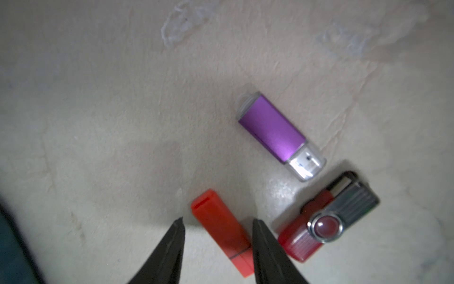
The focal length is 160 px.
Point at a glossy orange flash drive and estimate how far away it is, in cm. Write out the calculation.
Position in the image: (221, 231)
Endpoints: (216, 242), (240, 223)
Span in pixels = sqrt((240 - 216)^2 + (242 - 223)^2) = 31 px
Actual span: about 1.7 cm
Depth = focal length * actual span / span in pixels = 160 * 1.7 / 31 = 8.8 cm
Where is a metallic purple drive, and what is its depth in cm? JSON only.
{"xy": [272, 128], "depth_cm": 7.7}
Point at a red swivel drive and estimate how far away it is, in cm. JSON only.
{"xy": [344, 209], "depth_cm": 7.7}
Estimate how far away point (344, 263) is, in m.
0.096
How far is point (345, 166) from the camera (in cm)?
8.3
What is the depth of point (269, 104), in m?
0.077
